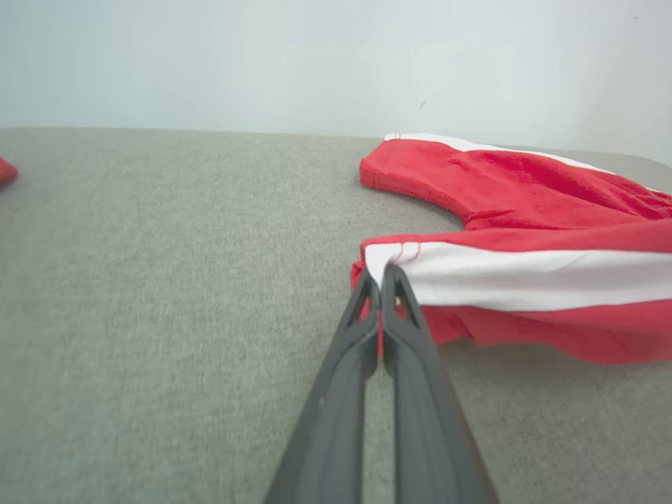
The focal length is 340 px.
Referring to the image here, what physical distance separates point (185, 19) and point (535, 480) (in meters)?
0.516

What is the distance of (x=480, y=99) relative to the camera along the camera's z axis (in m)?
0.540

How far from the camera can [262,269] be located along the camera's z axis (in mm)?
183

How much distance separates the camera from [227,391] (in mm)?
137

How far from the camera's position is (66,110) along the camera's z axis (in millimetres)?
432

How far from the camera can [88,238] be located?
7.48 inches

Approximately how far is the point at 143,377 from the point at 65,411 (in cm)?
2.5

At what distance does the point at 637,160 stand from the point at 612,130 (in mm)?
219

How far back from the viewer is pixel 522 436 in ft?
0.444

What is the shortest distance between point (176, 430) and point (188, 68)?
439 mm

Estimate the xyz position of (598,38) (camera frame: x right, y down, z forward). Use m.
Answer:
(0.442, -0.362, 0.512)

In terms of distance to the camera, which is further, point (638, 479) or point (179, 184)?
point (179, 184)

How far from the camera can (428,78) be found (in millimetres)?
502

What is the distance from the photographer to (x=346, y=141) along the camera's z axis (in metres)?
0.340

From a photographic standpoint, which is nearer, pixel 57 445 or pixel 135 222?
pixel 57 445

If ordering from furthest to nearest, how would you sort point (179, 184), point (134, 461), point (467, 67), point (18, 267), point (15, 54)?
point (467, 67)
point (15, 54)
point (179, 184)
point (18, 267)
point (134, 461)

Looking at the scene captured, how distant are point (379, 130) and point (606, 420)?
0.481 metres

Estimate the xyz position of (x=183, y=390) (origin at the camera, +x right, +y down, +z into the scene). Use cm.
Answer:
(-5.7, 5.2, 13.6)

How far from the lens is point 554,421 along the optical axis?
0.141 m

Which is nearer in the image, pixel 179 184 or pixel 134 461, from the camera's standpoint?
pixel 134 461

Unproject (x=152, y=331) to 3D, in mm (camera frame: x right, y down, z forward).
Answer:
(-76, 33, 153)

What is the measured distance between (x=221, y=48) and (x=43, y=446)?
1.445 ft

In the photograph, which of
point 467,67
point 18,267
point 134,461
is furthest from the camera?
point 467,67
